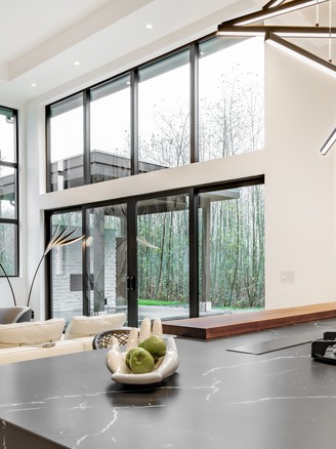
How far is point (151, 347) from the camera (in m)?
1.453
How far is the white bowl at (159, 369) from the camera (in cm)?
135.8
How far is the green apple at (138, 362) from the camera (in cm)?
133.6
